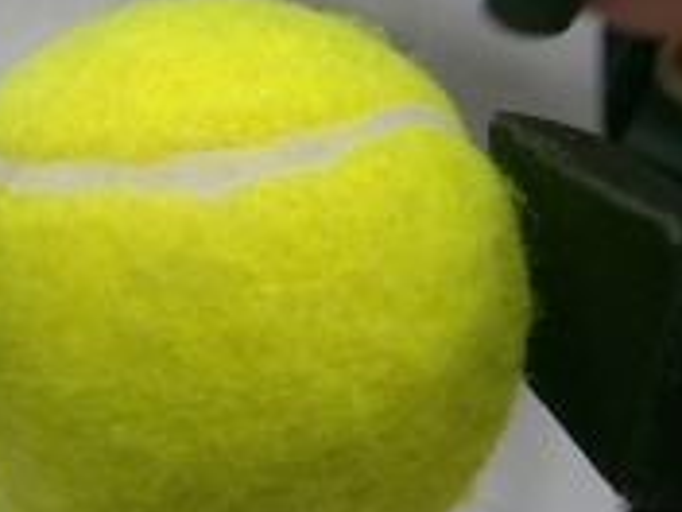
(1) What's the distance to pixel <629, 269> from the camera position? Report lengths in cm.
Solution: 8.5 cm
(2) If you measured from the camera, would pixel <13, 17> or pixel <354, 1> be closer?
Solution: Pixel <13, 17>
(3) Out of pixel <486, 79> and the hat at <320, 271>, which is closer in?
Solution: Can't see any hat
